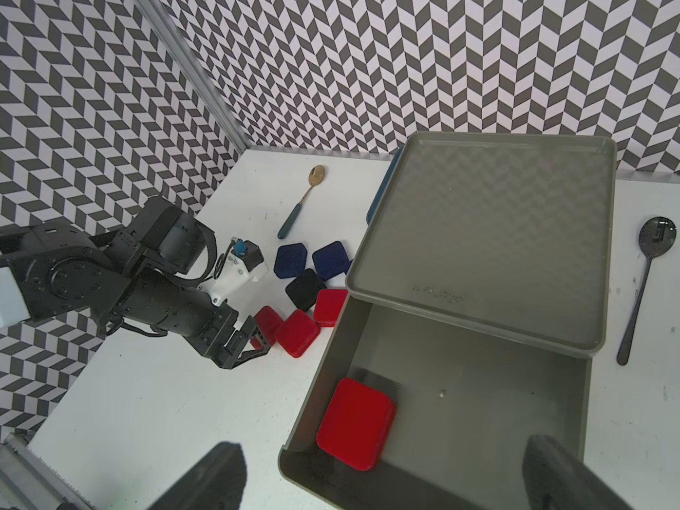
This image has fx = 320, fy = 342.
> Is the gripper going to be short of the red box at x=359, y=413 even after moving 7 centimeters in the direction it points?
yep
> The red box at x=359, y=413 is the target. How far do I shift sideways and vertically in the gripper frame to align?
left: 0.9 centimeters, down: 14.0 centimeters
